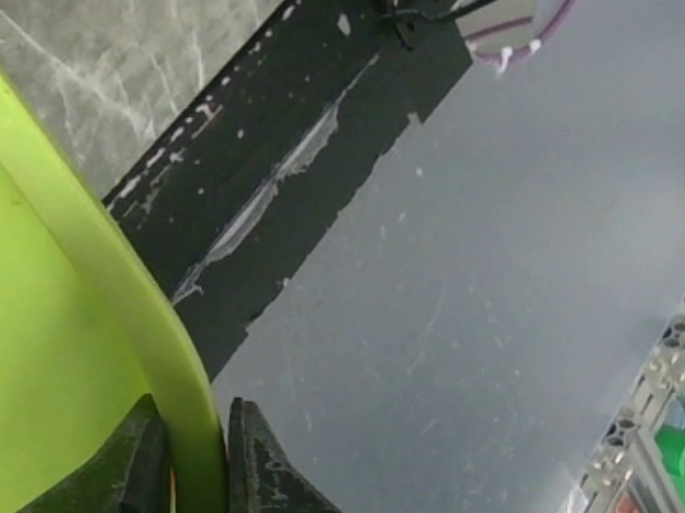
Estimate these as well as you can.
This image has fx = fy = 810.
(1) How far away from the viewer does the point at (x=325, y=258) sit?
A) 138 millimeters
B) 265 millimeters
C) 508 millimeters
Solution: C
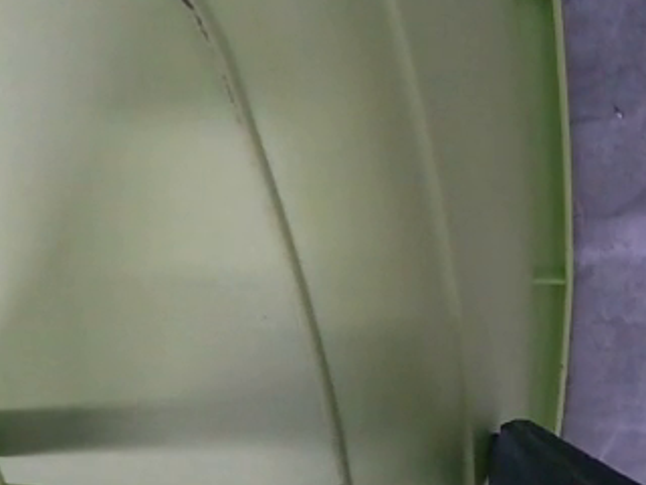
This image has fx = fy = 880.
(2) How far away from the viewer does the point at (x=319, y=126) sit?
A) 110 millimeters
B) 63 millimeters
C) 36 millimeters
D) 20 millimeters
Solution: A
